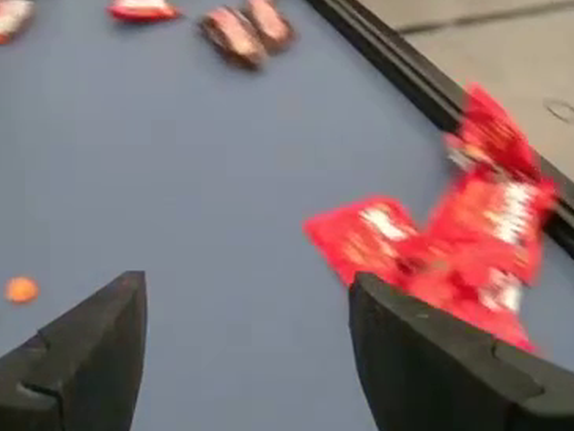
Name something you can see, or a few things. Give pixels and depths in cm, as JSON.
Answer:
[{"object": "red packets", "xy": [453, 258], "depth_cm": 31.9}]

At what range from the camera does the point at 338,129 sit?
0.435 meters

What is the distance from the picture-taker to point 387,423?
0.093m

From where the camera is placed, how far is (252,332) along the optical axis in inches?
11.73

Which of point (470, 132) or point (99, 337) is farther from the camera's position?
point (470, 132)

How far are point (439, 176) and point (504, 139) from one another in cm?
5.3

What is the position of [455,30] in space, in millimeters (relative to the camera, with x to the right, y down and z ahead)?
(733, -826, 2384)

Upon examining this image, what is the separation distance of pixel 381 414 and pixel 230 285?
0.228 m

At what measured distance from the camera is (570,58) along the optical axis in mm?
2300

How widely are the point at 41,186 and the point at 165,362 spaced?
16.9cm

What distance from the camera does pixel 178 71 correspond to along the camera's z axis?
1.529 ft

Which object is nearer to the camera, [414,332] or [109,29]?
[414,332]

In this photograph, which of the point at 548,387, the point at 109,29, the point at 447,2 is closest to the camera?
the point at 548,387

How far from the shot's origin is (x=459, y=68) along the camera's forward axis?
7.107ft

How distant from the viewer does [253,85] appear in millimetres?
466

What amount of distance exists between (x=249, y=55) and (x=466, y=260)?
27.1cm

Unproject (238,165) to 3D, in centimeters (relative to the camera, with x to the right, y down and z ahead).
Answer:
(-3.9, -3.8, 39.1)

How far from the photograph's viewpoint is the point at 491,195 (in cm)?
37.2
